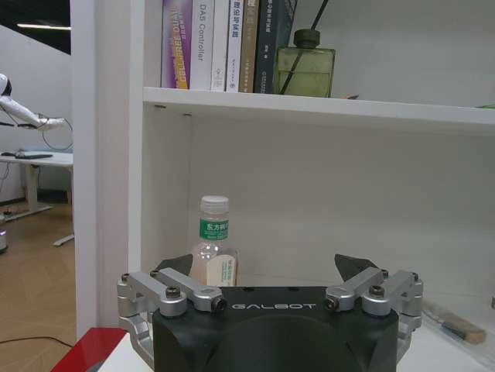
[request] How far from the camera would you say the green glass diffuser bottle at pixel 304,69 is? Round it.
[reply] Around 47cm.
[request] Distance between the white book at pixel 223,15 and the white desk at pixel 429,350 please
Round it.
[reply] Around 56cm.
